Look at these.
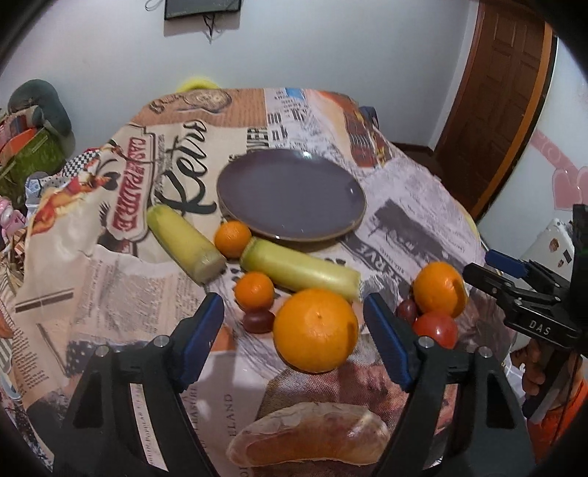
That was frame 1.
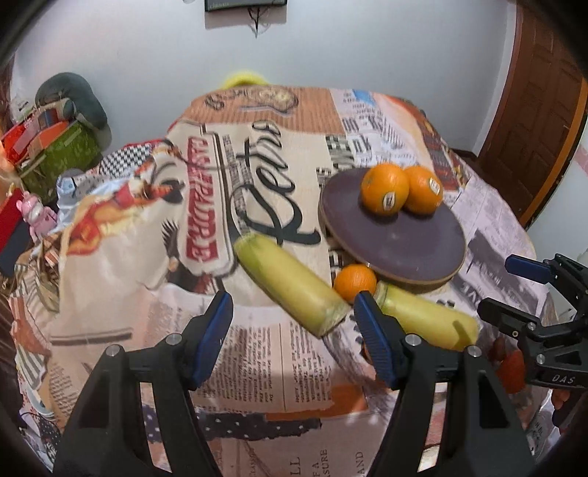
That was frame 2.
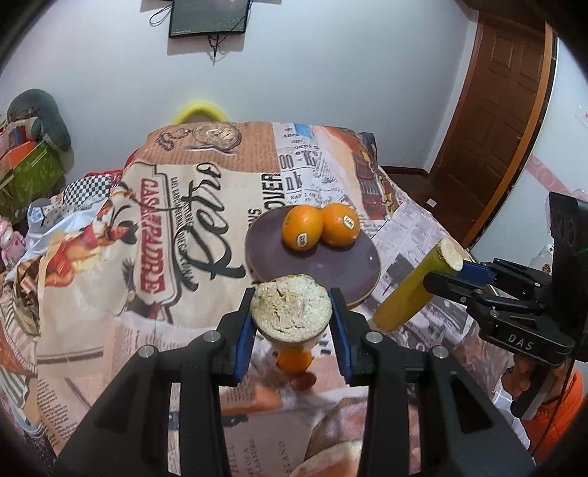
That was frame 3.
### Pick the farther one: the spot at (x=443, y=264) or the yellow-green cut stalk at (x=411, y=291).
The yellow-green cut stalk at (x=411, y=291), I'd say.

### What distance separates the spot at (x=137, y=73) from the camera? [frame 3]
The spot at (x=137, y=73) sits about 728 mm away.

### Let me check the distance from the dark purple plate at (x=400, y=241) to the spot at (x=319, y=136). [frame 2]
My estimate is 261 mm.

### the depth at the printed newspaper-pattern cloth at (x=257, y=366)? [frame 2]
Estimated at 151 mm.

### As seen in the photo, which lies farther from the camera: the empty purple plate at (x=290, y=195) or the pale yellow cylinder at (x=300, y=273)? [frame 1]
That would be the empty purple plate.

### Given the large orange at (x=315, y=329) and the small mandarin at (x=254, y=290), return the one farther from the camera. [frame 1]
My answer is the small mandarin.

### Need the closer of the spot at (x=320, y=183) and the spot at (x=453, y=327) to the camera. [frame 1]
Going with the spot at (x=453, y=327).

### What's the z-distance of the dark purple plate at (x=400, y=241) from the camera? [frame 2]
About 238 mm from the camera.

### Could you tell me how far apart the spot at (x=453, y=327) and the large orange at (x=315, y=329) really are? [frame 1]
131 mm

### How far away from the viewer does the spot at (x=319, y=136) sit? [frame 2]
Roughly 395 mm from the viewpoint.

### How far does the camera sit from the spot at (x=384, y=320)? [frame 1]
The spot at (x=384, y=320) sits about 83 mm away.

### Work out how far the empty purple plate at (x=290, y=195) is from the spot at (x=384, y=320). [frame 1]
Straight line: 235 mm.

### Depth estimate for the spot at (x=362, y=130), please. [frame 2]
Around 407 mm.

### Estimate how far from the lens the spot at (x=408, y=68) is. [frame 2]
I'd estimate 1007 mm.

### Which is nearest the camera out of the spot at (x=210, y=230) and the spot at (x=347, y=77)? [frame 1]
That would be the spot at (x=210, y=230).

